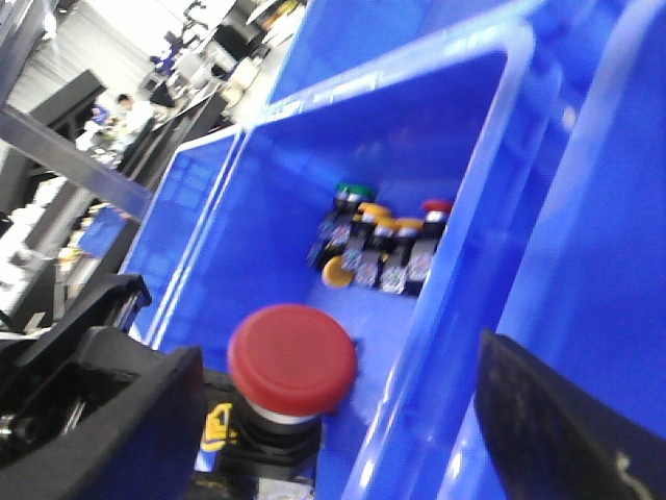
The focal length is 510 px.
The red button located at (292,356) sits 5.6 inches from the camera.
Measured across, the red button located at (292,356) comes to 1.4 inches.
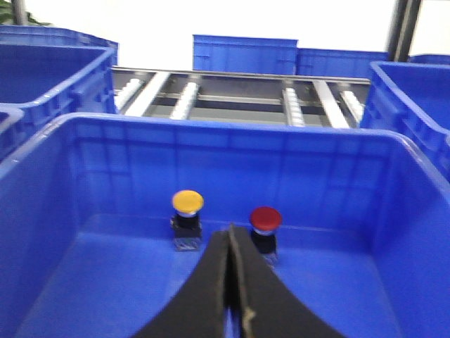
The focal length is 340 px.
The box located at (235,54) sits 45.6 inches from the camera.
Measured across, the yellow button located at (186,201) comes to 1.5 inches.
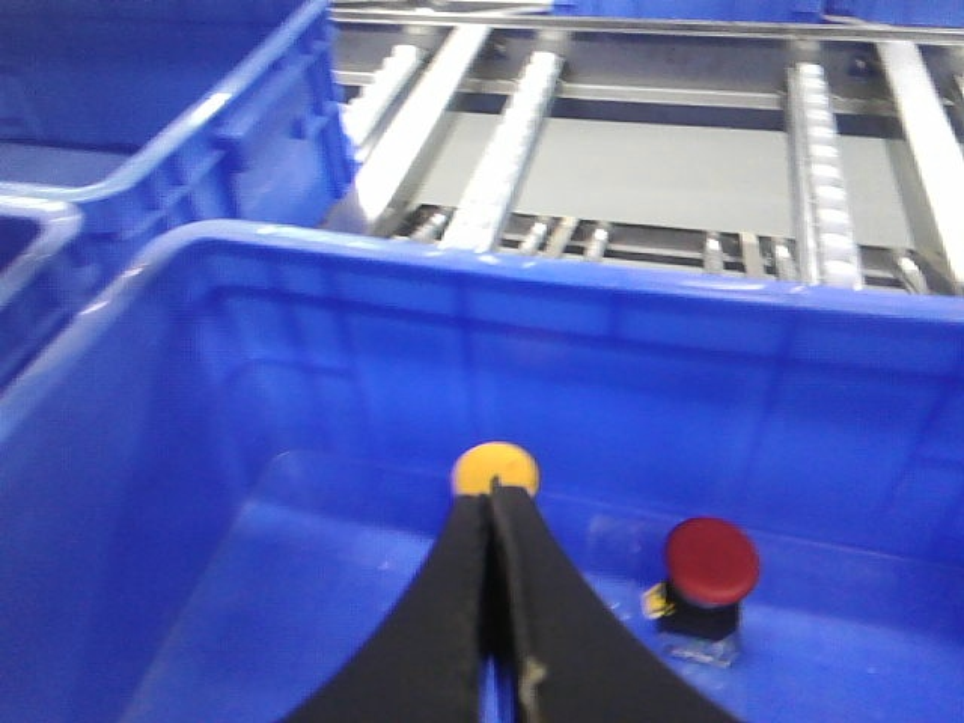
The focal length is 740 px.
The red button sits 11.6 inches from the camera.
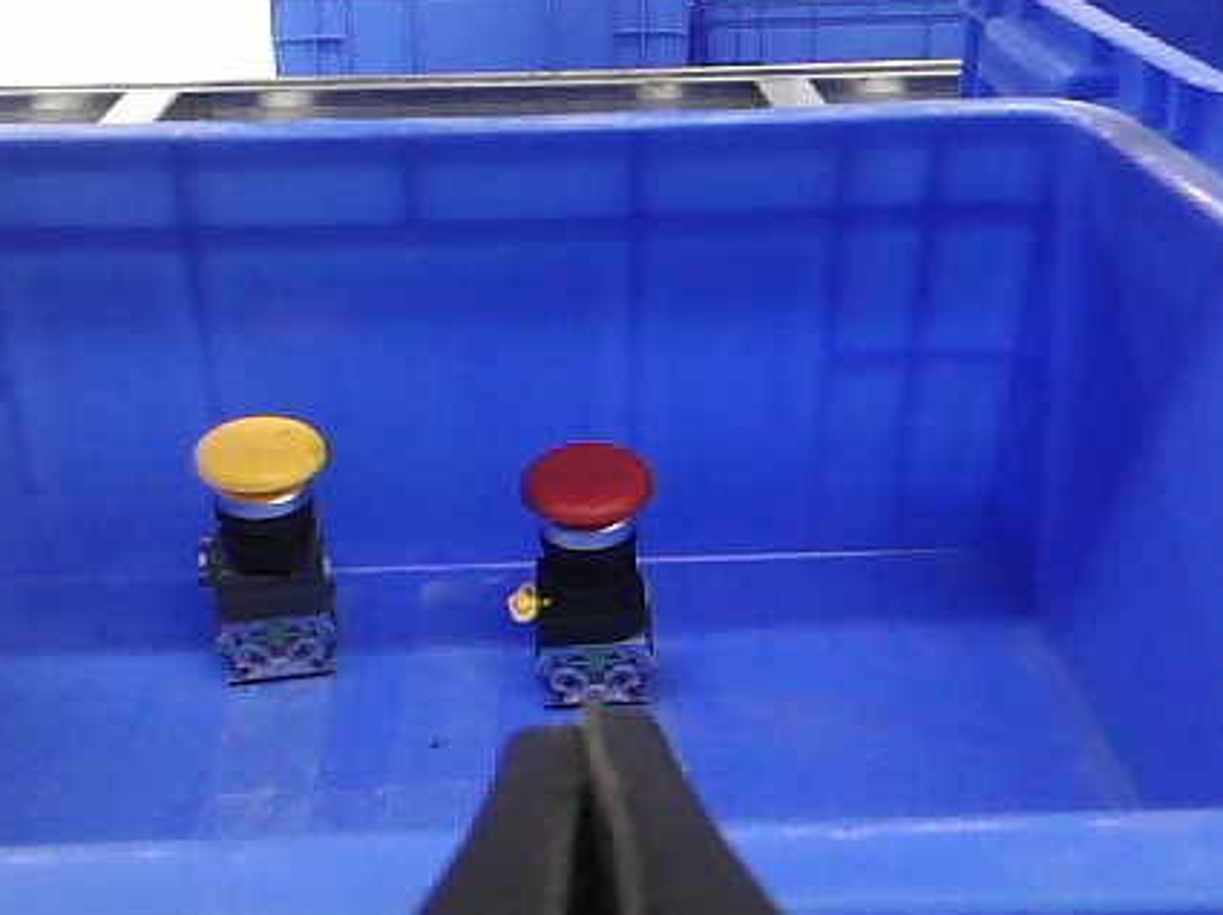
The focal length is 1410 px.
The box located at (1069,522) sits 16.6 inches from the camera.
